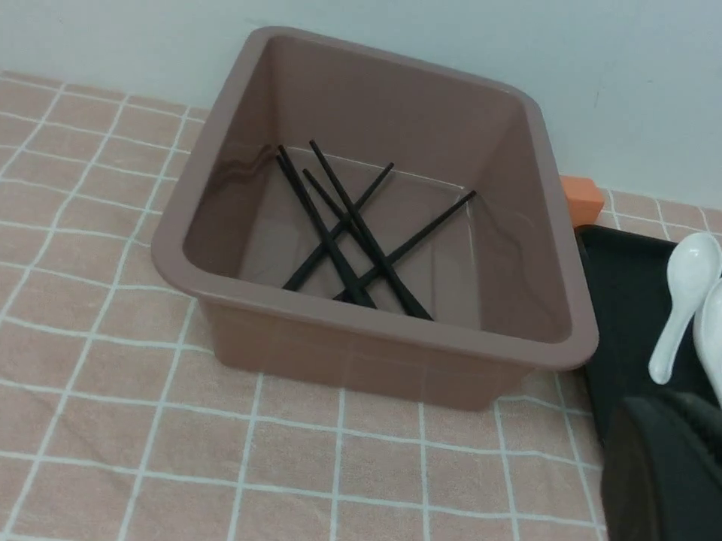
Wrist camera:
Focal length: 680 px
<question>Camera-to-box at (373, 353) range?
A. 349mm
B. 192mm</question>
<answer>A</answer>
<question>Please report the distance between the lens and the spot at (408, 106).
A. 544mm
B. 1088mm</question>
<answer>A</answer>
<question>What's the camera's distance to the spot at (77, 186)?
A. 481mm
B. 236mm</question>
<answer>A</answer>
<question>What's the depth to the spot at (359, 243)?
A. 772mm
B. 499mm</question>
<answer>B</answer>
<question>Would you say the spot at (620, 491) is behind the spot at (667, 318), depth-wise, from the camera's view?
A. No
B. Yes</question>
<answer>A</answer>
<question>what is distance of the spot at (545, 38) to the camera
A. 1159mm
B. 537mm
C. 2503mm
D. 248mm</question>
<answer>B</answer>
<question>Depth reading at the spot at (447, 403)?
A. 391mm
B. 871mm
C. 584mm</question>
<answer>A</answer>
